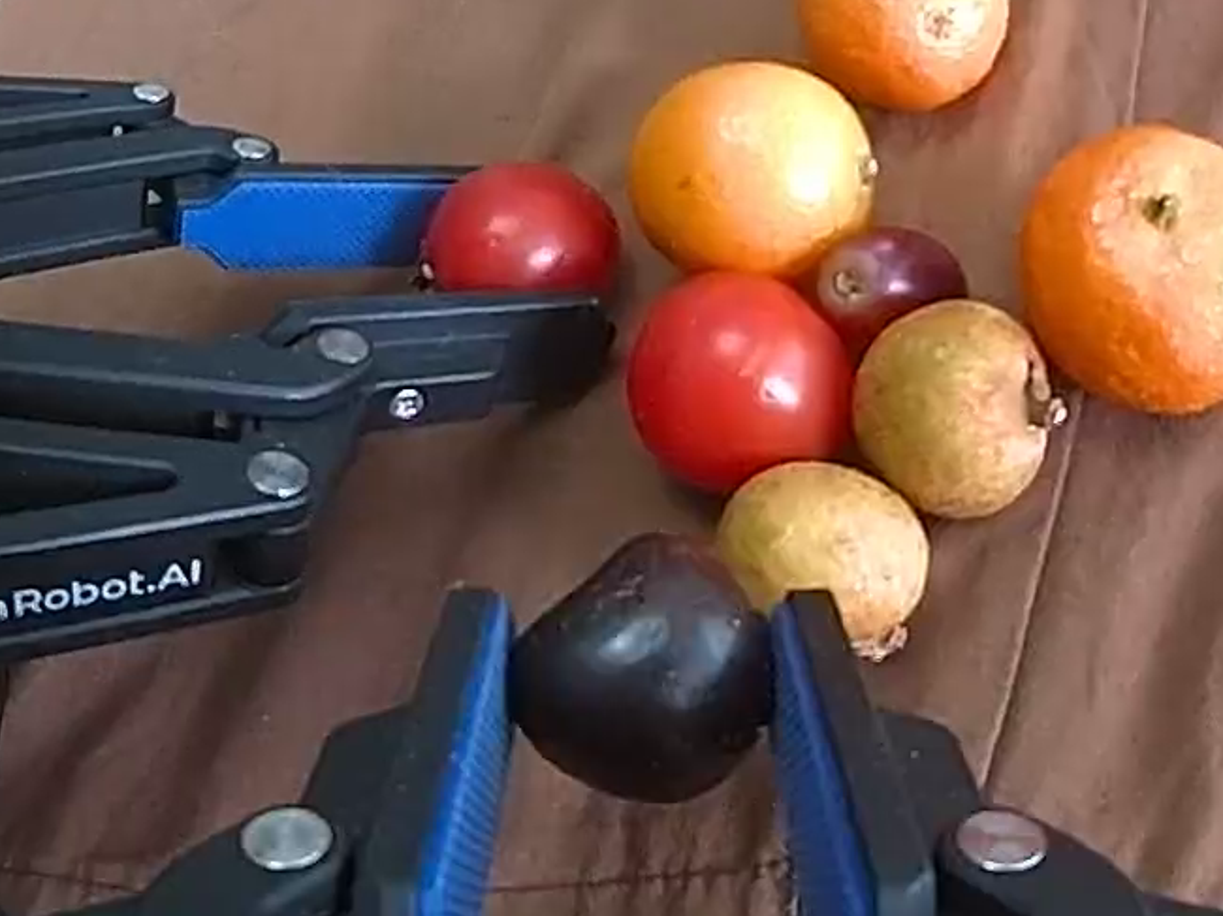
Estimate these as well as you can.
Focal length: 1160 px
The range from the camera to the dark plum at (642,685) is 0.11 meters.
